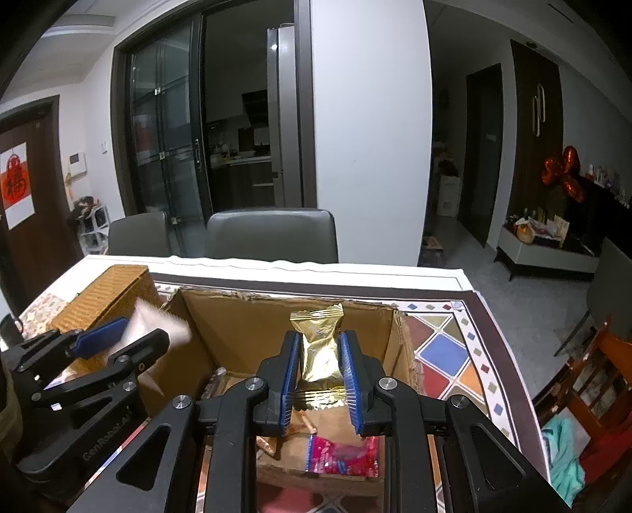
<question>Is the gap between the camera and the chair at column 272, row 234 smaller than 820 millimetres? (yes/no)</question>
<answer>yes</answer>
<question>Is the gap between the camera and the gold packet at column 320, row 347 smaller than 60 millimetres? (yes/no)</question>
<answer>no</answer>
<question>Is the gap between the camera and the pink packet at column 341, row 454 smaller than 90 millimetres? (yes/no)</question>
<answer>no</answer>
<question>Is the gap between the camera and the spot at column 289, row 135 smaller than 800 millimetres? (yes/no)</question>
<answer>no</answer>
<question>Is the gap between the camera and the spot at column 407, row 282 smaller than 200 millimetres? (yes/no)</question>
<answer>no</answer>
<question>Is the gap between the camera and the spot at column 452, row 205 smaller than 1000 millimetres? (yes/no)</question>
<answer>no</answer>
